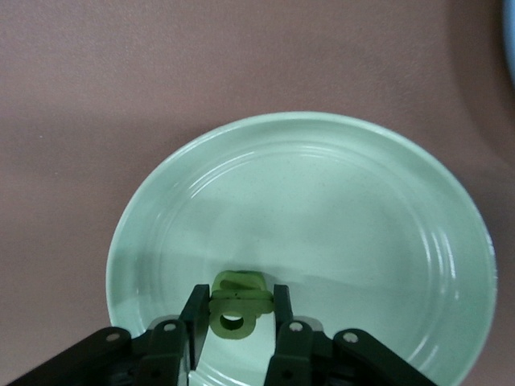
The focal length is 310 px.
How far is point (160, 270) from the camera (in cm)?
18.0
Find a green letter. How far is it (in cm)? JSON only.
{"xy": [234, 298], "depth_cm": 15.4}
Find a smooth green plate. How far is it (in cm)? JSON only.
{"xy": [362, 210], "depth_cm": 16.8}
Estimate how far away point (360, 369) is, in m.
0.097
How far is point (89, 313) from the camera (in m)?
0.199
